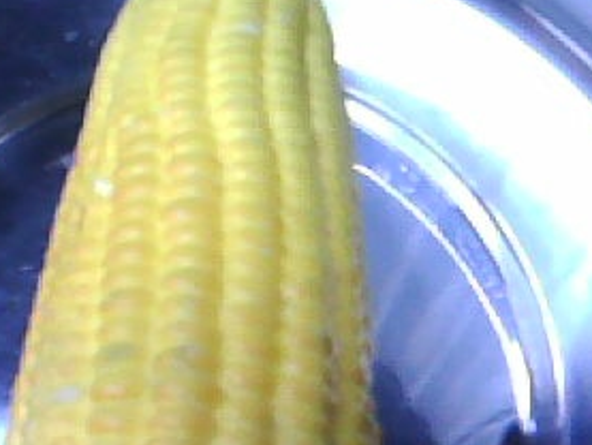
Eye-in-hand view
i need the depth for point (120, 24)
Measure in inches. 5.7
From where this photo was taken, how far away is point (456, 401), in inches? 7.4
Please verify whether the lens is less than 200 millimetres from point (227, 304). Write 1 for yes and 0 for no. 1
